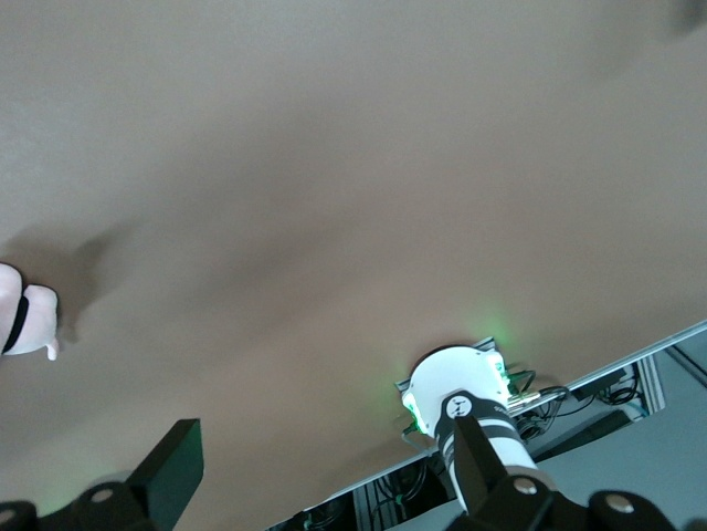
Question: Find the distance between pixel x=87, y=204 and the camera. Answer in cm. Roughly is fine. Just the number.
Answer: 52

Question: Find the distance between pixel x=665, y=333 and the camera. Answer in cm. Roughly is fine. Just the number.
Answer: 76

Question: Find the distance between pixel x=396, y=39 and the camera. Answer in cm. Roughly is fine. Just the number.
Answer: 48

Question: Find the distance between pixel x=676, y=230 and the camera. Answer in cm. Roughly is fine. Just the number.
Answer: 65

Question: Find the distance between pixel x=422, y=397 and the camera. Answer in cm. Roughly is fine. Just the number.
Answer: 69

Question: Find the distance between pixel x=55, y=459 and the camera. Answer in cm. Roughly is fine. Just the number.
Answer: 73

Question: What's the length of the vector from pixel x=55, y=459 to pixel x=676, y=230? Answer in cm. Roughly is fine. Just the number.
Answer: 109

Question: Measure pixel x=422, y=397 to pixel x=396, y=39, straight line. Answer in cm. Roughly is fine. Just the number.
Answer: 52

